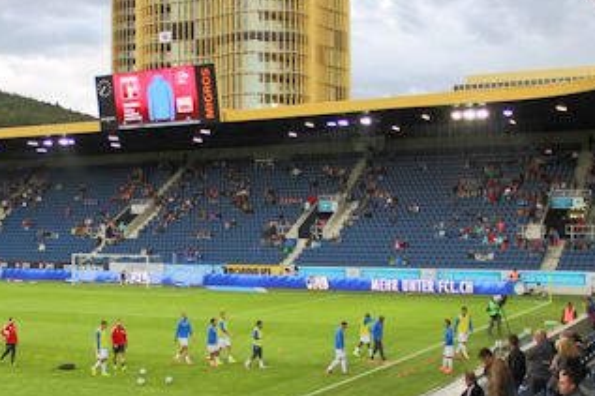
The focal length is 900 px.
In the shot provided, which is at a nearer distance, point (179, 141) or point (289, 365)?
point (289, 365)

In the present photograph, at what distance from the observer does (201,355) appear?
28271mm

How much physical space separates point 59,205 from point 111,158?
19.5 feet

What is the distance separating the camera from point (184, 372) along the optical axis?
25240 millimetres

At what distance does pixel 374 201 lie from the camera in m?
61.7

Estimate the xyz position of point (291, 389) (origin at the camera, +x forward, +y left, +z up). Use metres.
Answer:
(22.96, 0.14, -4.89)

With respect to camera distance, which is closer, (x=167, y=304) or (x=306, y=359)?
(x=306, y=359)

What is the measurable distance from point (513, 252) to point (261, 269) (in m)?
15.0

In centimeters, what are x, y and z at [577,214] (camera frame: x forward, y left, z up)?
(5549, -1650, -105)

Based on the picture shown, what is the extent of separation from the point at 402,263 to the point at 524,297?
9.62 meters

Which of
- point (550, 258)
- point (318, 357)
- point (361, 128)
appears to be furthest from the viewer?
point (361, 128)

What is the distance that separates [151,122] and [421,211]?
1842 cm

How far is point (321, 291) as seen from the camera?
50.7 meters

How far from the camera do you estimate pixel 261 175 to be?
67.8 m

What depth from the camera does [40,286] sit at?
54.9m

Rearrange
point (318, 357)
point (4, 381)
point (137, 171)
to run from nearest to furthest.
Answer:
point (4, 381), point (318, 357), point (137, 171)

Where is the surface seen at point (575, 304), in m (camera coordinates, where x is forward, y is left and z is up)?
(41.83, -12.43, -4.85)

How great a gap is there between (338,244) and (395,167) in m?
8.65

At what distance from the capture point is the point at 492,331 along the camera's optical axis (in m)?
33.0

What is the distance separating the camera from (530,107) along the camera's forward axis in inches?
2028

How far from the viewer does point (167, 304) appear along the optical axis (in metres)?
43.1

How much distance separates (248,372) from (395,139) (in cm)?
4181

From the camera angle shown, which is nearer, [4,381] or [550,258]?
[4,381]
